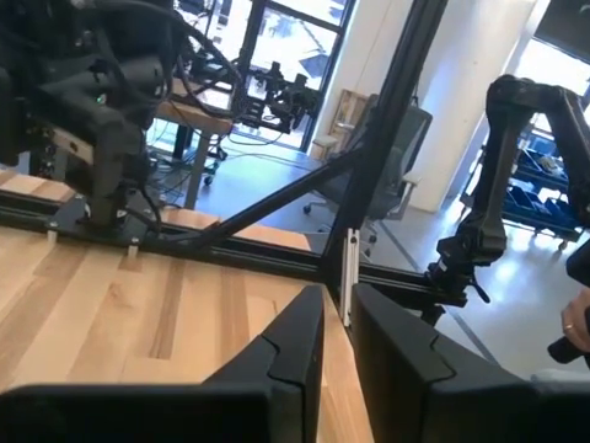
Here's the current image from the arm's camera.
Point (27,138) is at a depth of 236mm.
The segment joining point (27,138) and point (464,53) has a length of 4323mm.
From where the picture was taken, point (150,94) is about 323mm away.
The depth of point (269,123) is 1893mm.
Measured from the camera, point (464,53) is 3832mm away.
